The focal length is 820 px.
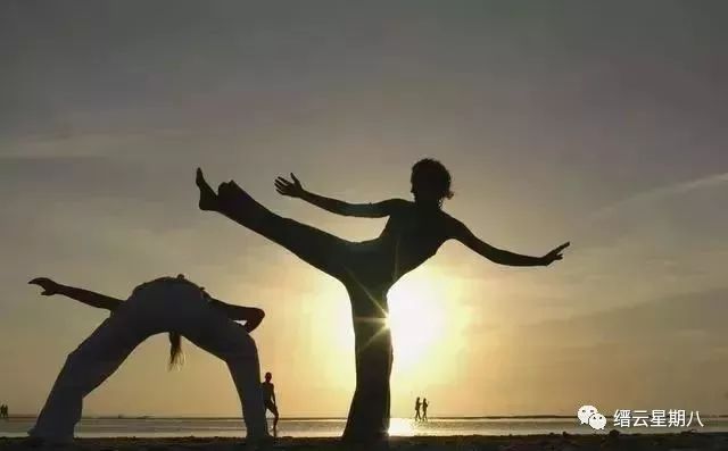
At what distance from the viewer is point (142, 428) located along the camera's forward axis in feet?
163

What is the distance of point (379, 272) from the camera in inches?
317

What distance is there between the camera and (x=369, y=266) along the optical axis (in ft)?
26.4

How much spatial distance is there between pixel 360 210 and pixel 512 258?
5.24 ft

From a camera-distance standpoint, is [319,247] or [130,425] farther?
[130,425]

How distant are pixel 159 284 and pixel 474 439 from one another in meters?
5.64

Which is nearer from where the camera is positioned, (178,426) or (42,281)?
(42,281)

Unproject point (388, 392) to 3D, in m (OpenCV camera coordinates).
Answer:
(0.25, 1.68, 8.23)

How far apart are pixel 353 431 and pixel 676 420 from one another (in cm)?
1089

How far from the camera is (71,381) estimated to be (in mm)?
8242

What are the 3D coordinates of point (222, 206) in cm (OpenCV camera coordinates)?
(-140, -19, 810)

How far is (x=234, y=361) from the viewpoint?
832 cm

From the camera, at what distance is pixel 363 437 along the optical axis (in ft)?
26.5

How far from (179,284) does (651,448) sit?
4836mm

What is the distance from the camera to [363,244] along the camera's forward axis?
26.5 ft

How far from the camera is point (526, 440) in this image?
1033cm

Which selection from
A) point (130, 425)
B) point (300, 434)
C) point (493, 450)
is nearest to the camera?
point (493, 450)

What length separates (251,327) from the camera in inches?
337

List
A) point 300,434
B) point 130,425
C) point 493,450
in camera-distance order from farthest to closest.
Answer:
1. point 130,425
2. point 300,434
3. point 493,450

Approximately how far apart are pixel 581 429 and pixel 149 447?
3411 centimetres

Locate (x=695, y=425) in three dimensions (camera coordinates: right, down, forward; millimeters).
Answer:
(16691, 10078, 41344)

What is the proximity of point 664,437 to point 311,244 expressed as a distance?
4.89m

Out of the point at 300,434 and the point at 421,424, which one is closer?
the point at 300,434
